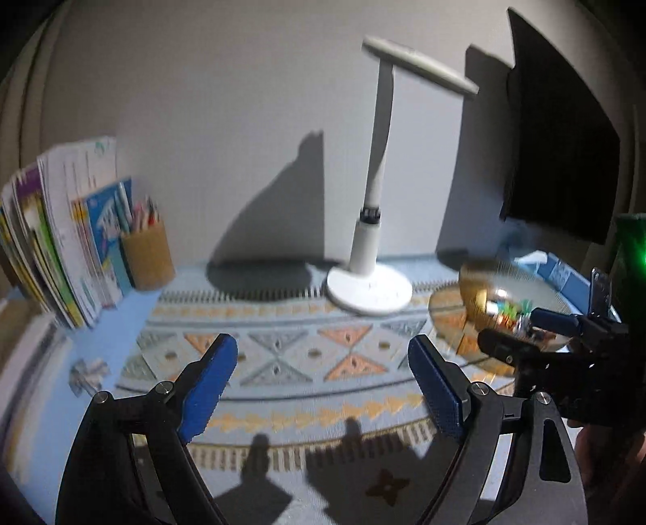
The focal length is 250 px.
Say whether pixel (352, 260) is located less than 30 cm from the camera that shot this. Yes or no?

No.

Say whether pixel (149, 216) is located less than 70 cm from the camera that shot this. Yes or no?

Yes.

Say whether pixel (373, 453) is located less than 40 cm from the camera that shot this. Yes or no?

Yes.

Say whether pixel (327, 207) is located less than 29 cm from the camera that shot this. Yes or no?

No.

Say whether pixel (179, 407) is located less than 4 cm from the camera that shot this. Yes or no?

No.

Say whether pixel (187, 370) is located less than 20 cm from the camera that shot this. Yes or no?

Yes.

